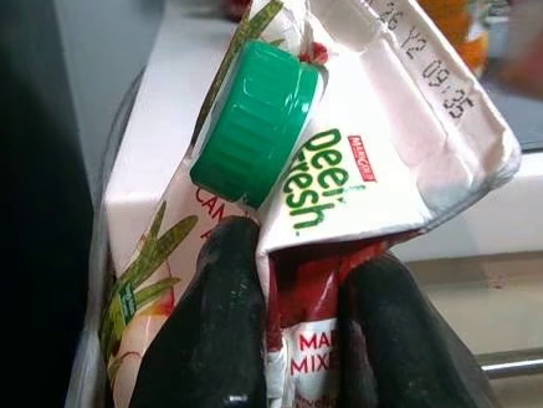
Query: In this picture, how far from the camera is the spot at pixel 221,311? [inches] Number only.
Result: 2.6
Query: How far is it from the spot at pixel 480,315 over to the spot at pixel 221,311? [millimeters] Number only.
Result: 226
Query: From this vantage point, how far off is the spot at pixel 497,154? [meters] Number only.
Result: 0.071
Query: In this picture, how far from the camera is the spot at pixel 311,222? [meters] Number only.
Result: 0.073
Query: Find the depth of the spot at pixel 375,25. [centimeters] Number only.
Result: 8.8
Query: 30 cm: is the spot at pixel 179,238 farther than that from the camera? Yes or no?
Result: No
